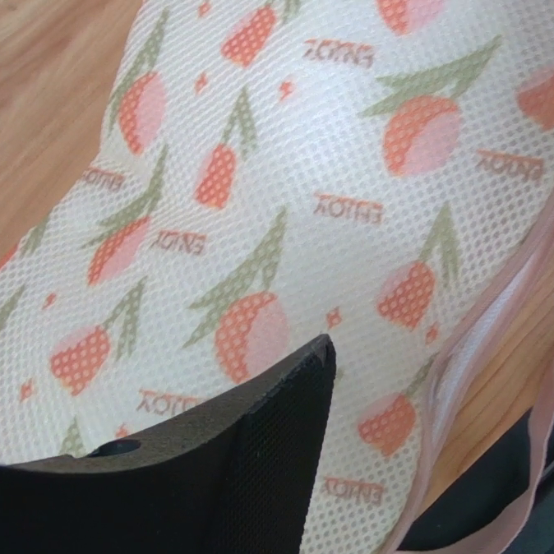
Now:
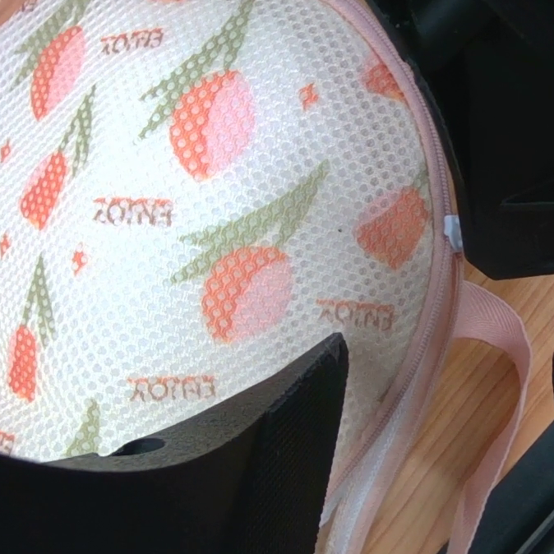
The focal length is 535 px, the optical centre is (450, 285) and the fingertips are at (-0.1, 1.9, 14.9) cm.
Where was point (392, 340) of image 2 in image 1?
[540, 190]
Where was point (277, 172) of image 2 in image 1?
[460, 38]
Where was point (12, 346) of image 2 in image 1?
[206, 164]
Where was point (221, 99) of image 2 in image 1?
out of view
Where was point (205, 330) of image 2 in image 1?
[382, 162]
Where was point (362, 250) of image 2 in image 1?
[521, 111]
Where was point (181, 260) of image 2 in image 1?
[374, 98]
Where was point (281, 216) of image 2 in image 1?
[459, 74]
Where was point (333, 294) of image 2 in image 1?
[491, 146]
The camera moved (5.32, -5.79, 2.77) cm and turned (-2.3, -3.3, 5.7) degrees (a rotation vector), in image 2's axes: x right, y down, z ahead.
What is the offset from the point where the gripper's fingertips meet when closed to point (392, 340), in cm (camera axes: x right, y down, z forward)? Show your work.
In image 1: (540, 190)
Lens distortion: small
Corrected for the turn = (540, 190) rotated by (2.3, 3.3, -5.7) degrees = (562, 156)
Parallax in y = 156 − 340 = -184 px
Pixels from centre = 156 − 285 = -129 px
Depth = (focal length × move down − pixels from centre × move ahead) / parallax = (535 × (-5.79) − (-129) × 2.77) / (-184) = (-3097.65 − (-357.33)) / (-184) = -2740.32 / (-184) = 14.9 cm
Right of the camera = (x − centre x) × depth / focal length = (392 − 450) × 14.9 / 535 = -1.6 cm
Down from the camera = (y − centre y) × depth / focal length = (340 − 285) × 14.9 / 535 = 1.5 cm
From the fingertips = (right, down, depth) − fingertips = (-1.6, 1.5, 14.9) − (-0.1, 1.9, 14.9) = (-1.5, -0.4, 0.0) cm
Between the fingers? yes
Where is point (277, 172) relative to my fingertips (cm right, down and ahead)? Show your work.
In image 1: (460, 38)
Lens distortion: small
Corrected for the turn = (460, 38) rotated by (2.3, 3.3, -5.7) degrees = (465, 10)
Parallax in x = 465 − 277 = 188 px
Pixels from centre = 465 − 450 = 15 px
Depth = (focal length × move right − pixels from centre × move ahead) / parallax = (535 × 5.32 − 15 × 2.77) / 188 = (2846.2 − 41.55) / 188 = 2804.65 / 188 = 14.9 cm
Right of the camera = (x − centre x) × depth / focal length = (277 − 450) × 14.9 / 535 = -4.8 cm
Down from the camera = (y − centre y) × depth / focal length = (172 − 285) × 14.9 / 535 = -3.1 cm
From the fingertips = (right, down, depth) − fingertips = (-4.8, -3.1, 14.9) − (-0.1, 1.9, 14.9) = (-4.7, -5.0, 0.0) cm
Between the fingers? no
